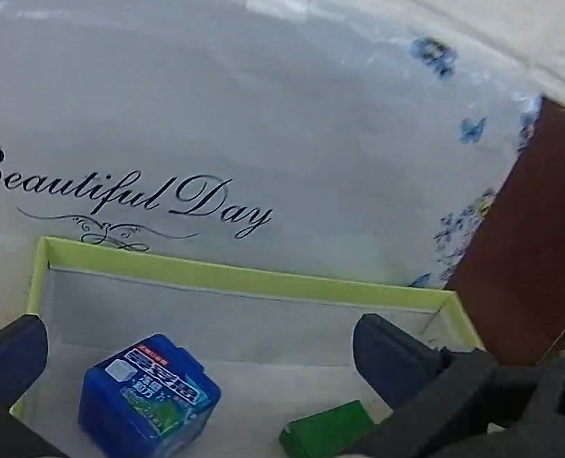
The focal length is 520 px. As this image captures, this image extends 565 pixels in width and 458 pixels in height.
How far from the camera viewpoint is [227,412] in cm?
32.3

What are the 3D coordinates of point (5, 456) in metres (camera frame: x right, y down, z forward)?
(-0.037, 0.033, 0.060)

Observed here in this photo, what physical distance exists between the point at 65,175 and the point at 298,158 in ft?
0.398

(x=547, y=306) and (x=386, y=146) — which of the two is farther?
(x=547, y=306)

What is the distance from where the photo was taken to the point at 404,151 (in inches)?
11.33

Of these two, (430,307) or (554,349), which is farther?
(554,349)

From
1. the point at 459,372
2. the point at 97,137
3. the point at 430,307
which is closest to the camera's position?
the point at 459,372

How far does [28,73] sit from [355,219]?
199 millimetres

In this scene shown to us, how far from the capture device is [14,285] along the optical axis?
27.8 cm

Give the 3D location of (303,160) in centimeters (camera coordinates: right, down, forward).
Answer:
(1.1, -3.6, 27.4)

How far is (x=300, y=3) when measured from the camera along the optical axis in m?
0.226

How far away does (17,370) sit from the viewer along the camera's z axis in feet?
0.367

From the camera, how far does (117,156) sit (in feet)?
0.801

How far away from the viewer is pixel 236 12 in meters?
0.218

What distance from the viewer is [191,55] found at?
8.83 inches

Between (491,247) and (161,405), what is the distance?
0.838 feet

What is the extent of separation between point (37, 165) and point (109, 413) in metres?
0.133

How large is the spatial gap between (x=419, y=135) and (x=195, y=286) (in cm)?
15.7

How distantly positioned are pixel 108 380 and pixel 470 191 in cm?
24.5

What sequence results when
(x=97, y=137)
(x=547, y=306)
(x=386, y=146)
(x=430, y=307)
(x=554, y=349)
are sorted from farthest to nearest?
(x=554, y=349) > (x=547, y=306) > (x=430, y=307) > (x=386, y=146) > (x=97, y=137)

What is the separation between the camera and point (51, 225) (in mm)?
260

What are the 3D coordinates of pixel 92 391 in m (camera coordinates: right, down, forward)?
(-0.096, 0.087, 0.248)

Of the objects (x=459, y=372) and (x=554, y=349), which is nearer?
(x=459, y=372)
